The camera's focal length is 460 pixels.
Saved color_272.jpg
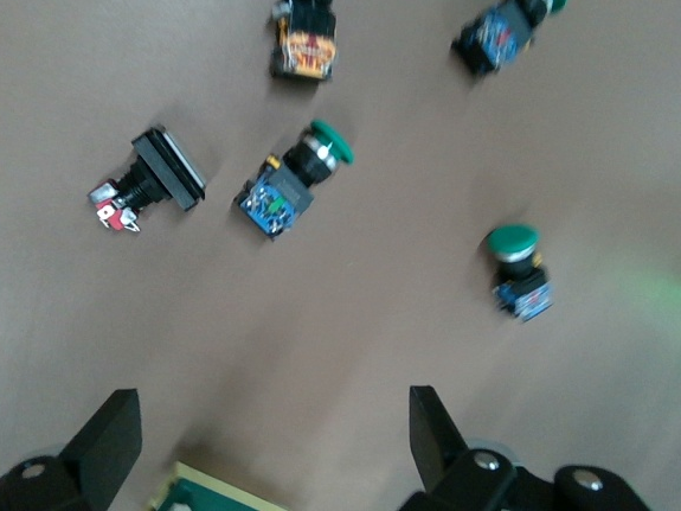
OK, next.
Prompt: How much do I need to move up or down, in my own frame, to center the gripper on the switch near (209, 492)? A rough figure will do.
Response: Down by 15cm

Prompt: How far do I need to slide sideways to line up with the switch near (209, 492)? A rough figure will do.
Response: Left by 6cm

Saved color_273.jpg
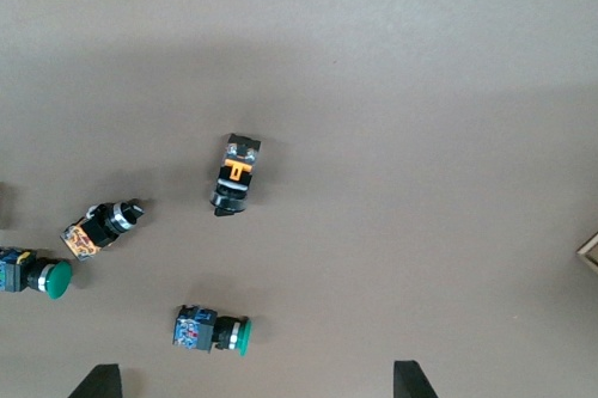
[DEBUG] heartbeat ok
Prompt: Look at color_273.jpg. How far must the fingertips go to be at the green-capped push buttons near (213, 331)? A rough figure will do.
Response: Approx. 33cm

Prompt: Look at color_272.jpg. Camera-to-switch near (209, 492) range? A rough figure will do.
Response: Approx. 33cm

